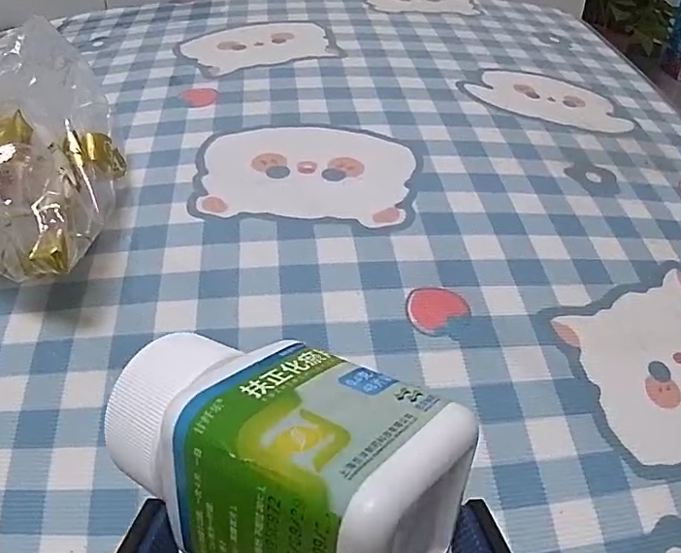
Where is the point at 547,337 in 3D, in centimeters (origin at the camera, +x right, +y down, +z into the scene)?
(7.5, 2.0, 20.7)

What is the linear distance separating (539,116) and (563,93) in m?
0.047

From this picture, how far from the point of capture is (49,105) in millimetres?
205

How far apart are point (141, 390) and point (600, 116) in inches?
12.87

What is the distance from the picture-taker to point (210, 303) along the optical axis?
0.211 m

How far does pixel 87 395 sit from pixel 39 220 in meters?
0.060

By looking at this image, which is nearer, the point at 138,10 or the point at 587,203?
the point at 587,203

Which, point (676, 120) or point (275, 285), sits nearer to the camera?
point (275, 285)

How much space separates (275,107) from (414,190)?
10.1 cm

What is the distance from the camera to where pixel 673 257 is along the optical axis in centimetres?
24.6

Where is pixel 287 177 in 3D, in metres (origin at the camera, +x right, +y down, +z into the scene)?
(-0.023, -0.045, 0.268)

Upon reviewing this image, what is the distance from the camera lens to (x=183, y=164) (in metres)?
0.274

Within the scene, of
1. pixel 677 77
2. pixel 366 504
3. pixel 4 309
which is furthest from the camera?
pixel 677 77

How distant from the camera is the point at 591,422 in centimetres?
18.1

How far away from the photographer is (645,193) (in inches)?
11.05

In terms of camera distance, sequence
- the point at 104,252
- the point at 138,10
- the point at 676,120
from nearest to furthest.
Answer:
the point at 104,252 → the point at 676,120 → the point at 138,10

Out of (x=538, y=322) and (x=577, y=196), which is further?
(x=577, y=196)

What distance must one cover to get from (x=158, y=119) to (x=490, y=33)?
259 mm

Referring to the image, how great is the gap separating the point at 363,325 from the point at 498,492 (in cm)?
7.4

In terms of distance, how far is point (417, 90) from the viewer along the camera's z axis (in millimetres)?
338

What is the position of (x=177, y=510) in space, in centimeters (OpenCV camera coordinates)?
(-3.0, 4.2, 9.9)

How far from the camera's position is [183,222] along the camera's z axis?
0.243 m

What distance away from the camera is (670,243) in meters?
0.253
